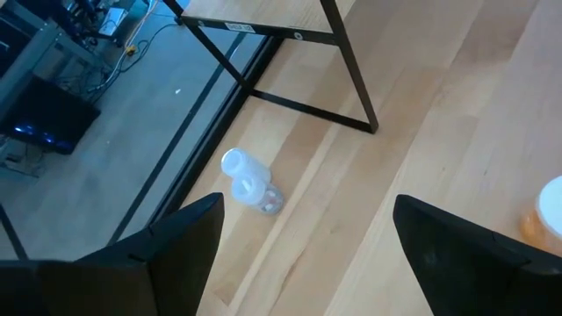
Operator: What's the left-right separation from the fingertips to the orange white-capped bottle?
Robot: 187 mm to the right.
Operator: Need the left-right offset of the white cap @ (248, 187) wrt the fingertips.
Robot: 46 mm to the left.
Operator: From the fingertips, how far forward (along the gripper axis) is the white cap @ (248, 187)?
Robot: 169 mm.
Operator: Along the tool's pointing axis, how far past the tip is the orange white-capped bottle?
Robot: 83 mm.
Operator: Up or down relative to the camera picture to get the arm pointing at the orange white-capped bottle?
Robot: Down.
